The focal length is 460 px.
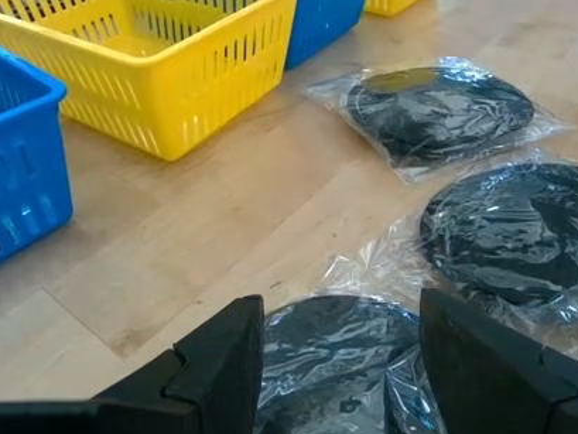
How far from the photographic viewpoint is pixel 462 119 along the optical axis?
228 mm

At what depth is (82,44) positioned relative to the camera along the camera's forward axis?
0.586 ft

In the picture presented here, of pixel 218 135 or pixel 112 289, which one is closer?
pixel 112 289

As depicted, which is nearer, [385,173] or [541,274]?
[541,274]

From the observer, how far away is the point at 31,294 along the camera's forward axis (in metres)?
0.158

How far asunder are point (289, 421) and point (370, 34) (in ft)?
0.900

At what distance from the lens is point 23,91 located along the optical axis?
16.7 centimetres

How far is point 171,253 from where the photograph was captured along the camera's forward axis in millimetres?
170

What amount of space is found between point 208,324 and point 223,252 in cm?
8.5

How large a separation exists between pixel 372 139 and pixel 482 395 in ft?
0.529

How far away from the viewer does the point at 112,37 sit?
0.982 feet

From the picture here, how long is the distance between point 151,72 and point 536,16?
0.999 ft

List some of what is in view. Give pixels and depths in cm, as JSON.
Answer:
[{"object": "wrapped dark disc", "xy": [334, 369], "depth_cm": 12.9}]

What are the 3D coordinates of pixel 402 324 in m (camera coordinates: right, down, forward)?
(0.034, 0.032, 0.135)

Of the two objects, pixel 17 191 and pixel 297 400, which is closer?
pixel 297 400

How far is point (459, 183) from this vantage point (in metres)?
0.186

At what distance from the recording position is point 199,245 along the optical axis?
0.173 meters

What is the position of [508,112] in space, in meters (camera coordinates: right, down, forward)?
(0.109, -0.052, 0.227)
